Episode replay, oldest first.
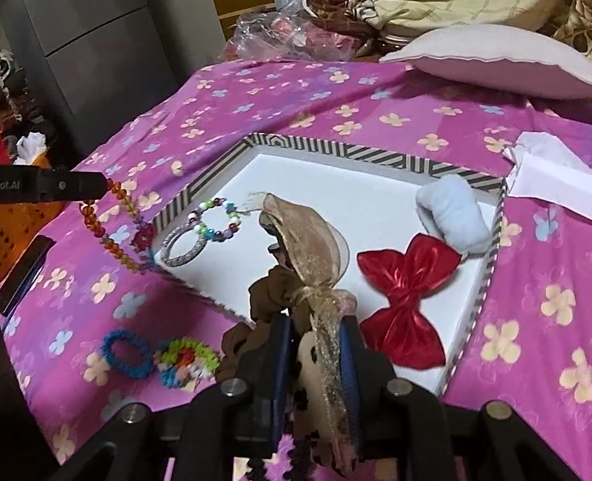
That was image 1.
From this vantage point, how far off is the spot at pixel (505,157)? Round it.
34 centimetres
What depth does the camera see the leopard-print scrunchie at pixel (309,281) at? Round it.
13 centimetres
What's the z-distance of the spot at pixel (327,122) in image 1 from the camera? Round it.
49 centimetres
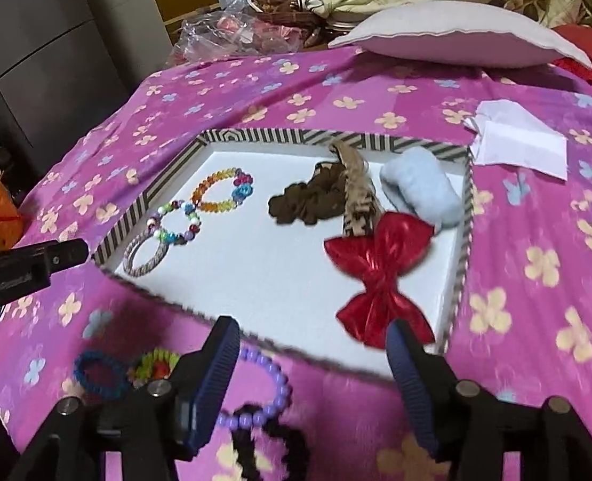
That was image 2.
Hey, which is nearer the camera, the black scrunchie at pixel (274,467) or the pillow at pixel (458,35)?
the black scrunchie
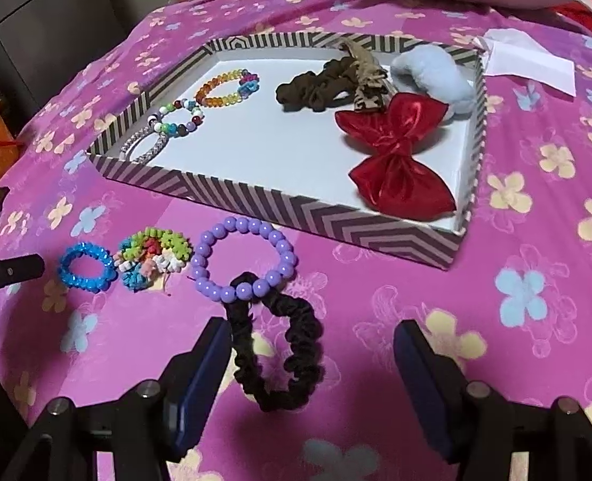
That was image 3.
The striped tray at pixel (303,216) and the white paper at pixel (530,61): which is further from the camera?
the white paper
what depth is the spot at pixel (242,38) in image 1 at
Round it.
81 centimetres
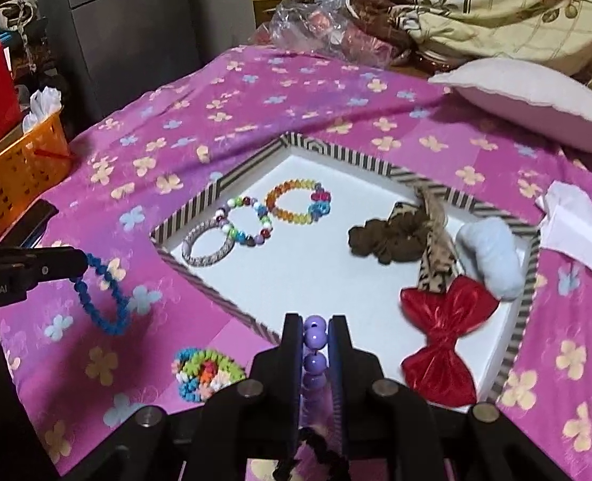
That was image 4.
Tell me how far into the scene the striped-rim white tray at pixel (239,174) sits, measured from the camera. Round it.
38 centimetres
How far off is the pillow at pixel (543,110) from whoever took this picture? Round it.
36 centimetres
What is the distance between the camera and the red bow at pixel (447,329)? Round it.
23 centimetres
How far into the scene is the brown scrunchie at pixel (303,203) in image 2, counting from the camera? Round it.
29 centimetres
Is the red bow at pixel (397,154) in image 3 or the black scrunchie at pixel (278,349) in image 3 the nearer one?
the black scrunchie
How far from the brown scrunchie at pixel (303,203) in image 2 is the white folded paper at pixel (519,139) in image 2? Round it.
25 centimetres
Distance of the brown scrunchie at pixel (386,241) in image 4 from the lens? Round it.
29 centimetres
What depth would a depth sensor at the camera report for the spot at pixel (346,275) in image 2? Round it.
26 centimetres
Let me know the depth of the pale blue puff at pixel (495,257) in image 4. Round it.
24 centimetres
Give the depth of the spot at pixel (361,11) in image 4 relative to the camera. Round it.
77 centimetres
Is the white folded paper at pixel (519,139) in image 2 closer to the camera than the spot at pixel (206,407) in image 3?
no
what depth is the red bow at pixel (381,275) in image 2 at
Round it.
22 centimetres
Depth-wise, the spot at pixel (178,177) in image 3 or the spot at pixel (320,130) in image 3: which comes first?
the spot at pixel (178,177) in image 3
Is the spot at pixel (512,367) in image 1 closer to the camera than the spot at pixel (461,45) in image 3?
yes
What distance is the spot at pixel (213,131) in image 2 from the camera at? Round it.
40 centimetres
